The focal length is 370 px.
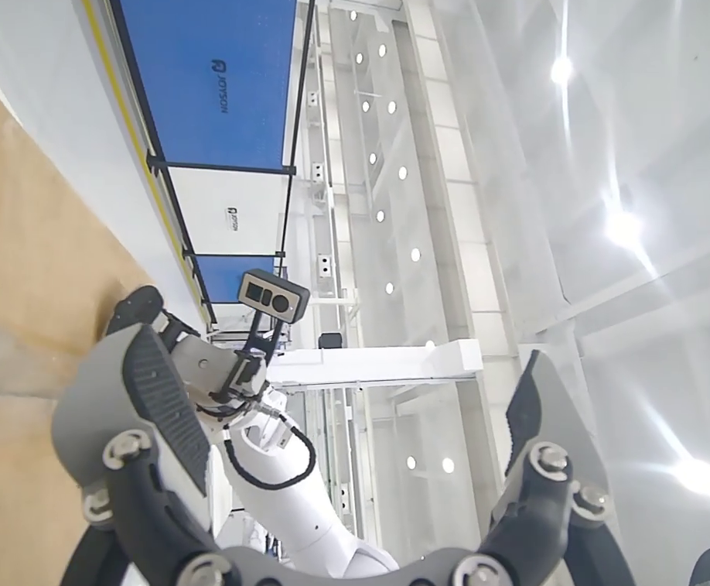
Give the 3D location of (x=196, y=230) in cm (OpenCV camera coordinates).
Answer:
(-155.1, -61.6, 366.2)

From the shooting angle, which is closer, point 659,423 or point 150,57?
point 150,57

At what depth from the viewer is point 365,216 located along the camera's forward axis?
7734mm

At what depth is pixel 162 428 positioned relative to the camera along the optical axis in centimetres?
8.3

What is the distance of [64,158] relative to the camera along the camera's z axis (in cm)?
171.7

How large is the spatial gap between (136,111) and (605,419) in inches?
213.30

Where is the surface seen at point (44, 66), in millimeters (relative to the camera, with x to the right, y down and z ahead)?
(-1290, -942, 1525)

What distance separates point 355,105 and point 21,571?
8949mm

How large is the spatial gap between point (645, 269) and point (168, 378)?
488.4cm

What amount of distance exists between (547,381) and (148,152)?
10.958ft

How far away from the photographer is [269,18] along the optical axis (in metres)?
2.109

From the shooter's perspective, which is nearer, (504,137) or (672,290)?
(672,290)

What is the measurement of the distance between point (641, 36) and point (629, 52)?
0.574 ft

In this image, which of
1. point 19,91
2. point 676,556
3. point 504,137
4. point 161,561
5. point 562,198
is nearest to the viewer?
point 161,561

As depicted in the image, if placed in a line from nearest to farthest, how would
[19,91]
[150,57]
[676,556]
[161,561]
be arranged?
[161,561]
[19,91]
[150,57]
[676,556]

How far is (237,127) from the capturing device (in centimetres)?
270.6

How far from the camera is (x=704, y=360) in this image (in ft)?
10.948

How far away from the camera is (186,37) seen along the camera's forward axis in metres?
2.151

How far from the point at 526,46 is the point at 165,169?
197.51 inches

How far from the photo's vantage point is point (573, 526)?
0.071 meters

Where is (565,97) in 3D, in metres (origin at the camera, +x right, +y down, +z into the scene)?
(2.574, -2.387, 4.724)

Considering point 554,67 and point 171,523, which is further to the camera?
point 554,67

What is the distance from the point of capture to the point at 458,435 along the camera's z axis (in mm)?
5651
